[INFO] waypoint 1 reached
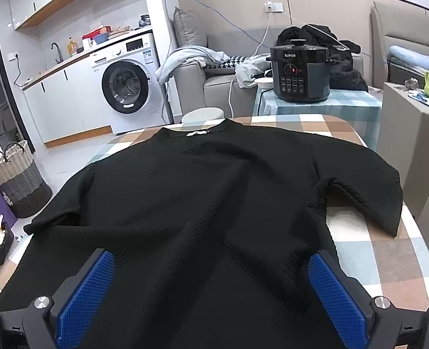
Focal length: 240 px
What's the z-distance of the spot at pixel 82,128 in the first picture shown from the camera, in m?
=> 2.54
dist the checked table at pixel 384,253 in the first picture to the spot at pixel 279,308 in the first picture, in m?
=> 0.15
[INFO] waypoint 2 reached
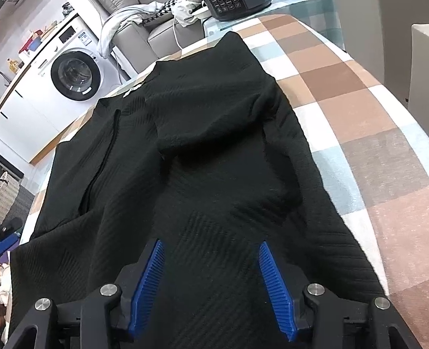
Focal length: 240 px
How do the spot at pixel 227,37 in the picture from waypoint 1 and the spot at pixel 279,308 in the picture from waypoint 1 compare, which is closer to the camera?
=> spot at pixel 279,308 in the picture from waypoint 1
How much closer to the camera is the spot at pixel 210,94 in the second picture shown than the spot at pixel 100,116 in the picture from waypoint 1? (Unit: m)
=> 2.13
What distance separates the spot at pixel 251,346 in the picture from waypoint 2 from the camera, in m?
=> 0.13
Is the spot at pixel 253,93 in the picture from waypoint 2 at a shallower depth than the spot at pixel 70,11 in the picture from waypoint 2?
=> Yes
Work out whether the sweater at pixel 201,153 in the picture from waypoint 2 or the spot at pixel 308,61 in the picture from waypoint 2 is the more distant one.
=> spot at pixel 308,61 in the picture from waypoint 2
